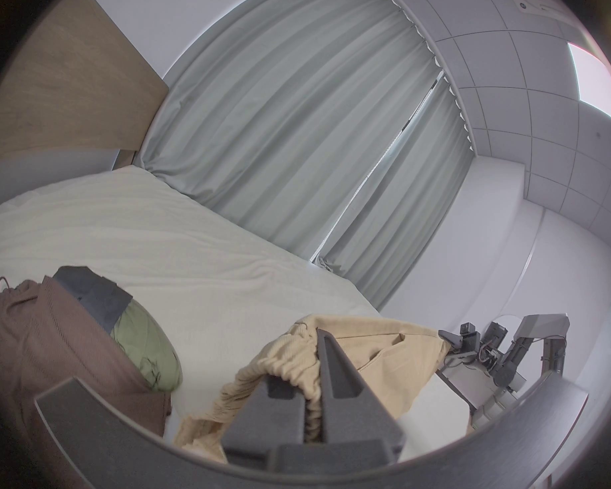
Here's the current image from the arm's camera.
If I'm looking through this camera, how far away is pixel (186, 165)? (in mm) A rough figure will do.
821
So how far away from us is pixel (216, 360) in this picture? (in mm) A rough figure will do.
267
Work out how far pixel (245, 242) is from pixel (302, 237). (in mm) A rough figure will do.
528
Using depth, how far is pixel (241, 202) from pixel (230, 154)? (in mm) A rough figure will do.
301
